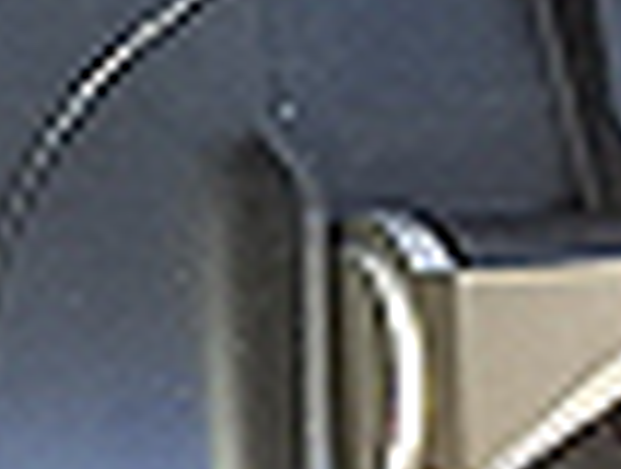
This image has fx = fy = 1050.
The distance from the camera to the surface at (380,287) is 40.7 cm.
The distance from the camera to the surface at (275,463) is 43.2 cm.
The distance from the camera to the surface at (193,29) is 48.4 cm.
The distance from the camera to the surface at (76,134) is 45.0 cm.
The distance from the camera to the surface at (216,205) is 46.9 cm.
